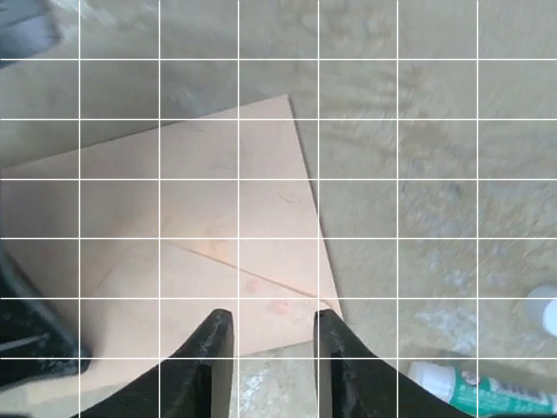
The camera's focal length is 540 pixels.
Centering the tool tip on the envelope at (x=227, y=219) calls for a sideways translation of 2.2 cm left.
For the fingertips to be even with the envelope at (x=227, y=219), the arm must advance 10.4 cm.
